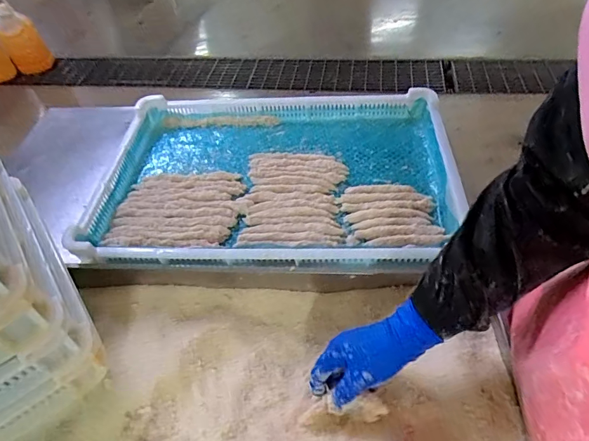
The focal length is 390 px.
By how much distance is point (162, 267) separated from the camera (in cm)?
58.3

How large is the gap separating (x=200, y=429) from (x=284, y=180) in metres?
0.392

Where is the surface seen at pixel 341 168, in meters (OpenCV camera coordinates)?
(0.082, -0.092, 0.696)

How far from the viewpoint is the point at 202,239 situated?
0.608 meters

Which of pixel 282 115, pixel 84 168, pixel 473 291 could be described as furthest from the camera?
pixel 84 168

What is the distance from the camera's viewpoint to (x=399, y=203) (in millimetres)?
622

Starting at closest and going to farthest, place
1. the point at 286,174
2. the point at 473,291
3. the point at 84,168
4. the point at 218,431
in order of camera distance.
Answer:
the point at 473,291 → the point at 218,431 → the point at 286,174 → the point at 84,168

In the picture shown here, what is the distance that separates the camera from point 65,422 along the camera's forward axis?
1.674 ft

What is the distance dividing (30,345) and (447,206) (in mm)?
555

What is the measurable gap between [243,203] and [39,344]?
35.0cm

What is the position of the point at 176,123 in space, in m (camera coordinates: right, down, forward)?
(-0.253, -0.208, 0.846)

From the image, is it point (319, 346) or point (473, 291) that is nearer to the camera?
point (473, 291)

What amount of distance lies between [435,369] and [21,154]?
0.966 meters

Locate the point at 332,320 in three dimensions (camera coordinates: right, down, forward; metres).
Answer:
(0.054, 0.144, 0.568)

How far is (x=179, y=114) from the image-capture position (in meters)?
0.829

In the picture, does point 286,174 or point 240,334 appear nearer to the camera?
point 240,334

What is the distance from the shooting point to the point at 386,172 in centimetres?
69.7

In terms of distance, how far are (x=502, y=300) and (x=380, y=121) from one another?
49.7cm

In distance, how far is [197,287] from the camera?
0.600 meters

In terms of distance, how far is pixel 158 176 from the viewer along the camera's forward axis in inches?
27.96

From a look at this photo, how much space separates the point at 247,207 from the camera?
64.2cm

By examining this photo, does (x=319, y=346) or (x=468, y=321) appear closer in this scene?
(x=468, y=321)

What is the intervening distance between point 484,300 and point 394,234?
212 millimetres
